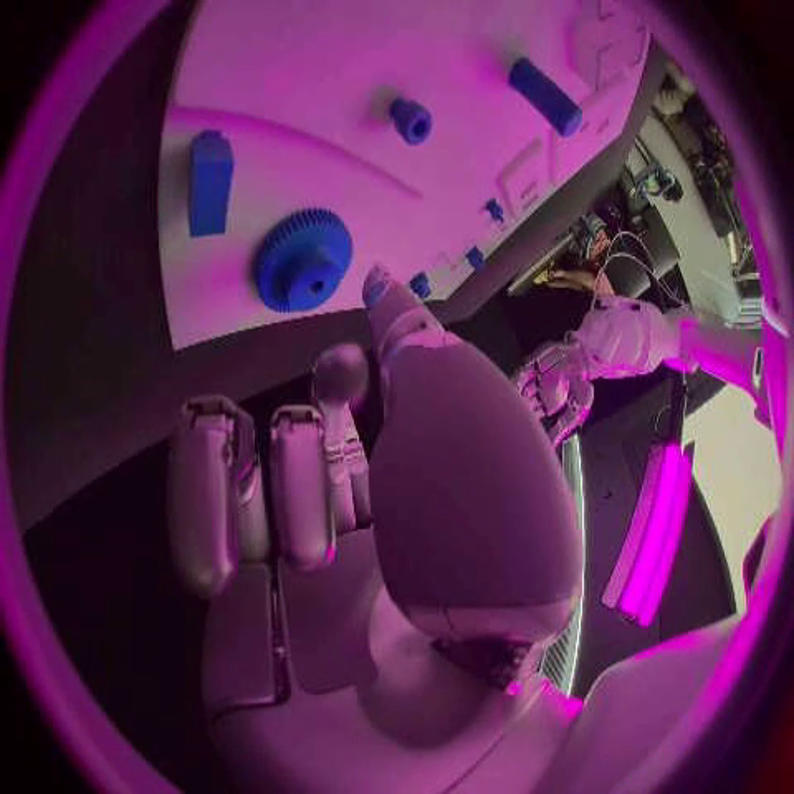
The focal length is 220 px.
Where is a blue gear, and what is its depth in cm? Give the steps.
Location: (305, 257)
Edge pixels: (278, 309), (327, 210)
Size in pixels = √((327 - 278)² + (309 - 210)²) = 110 px
Actual size ≈ 5.7 cm
Distance from the camera = focal length · actual size / size in pixels = 220 · 5.7 / 110 = 11.4 cm
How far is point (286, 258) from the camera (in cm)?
10.5
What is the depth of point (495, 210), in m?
0.18
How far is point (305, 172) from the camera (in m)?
0.08
